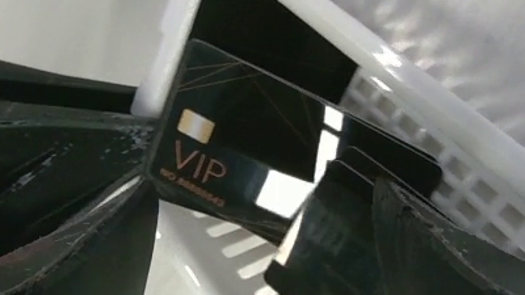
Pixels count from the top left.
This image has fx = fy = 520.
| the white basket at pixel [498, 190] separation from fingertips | 2.5 in |
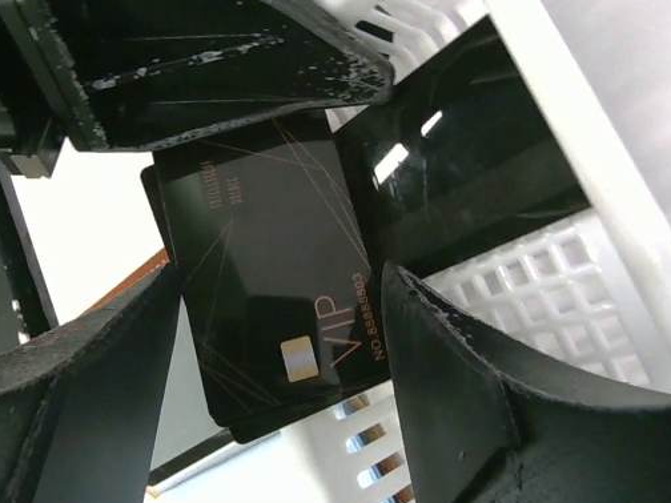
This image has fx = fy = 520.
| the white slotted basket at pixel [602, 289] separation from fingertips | 3.4 in |
